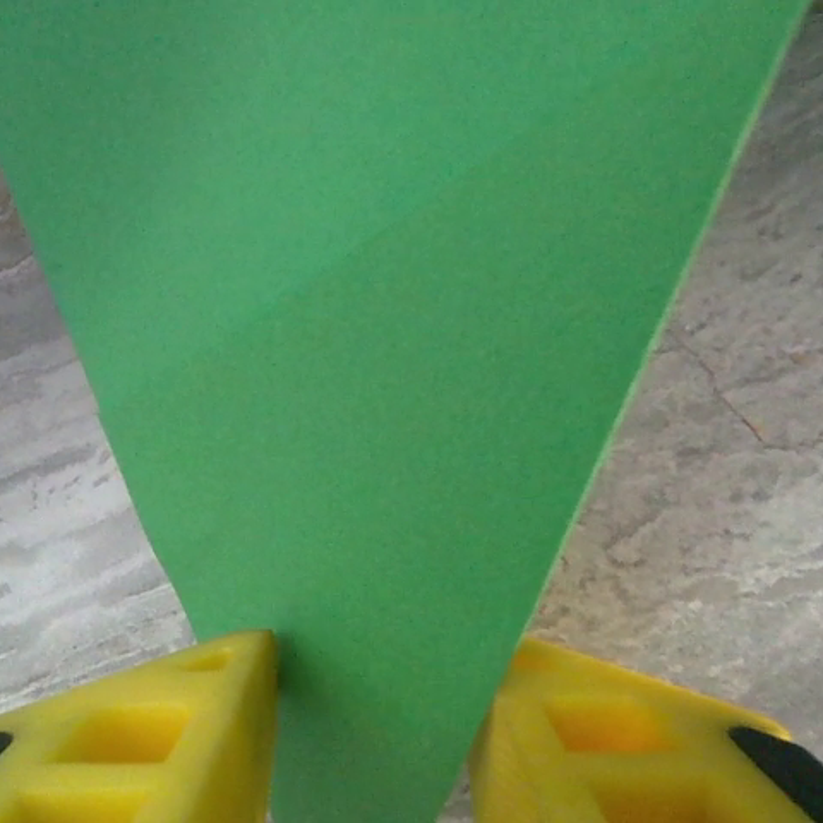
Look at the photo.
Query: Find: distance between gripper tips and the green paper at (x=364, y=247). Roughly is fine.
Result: 2 in
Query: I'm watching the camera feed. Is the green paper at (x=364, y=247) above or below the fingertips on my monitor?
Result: above
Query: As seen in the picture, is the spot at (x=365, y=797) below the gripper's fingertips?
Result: yes
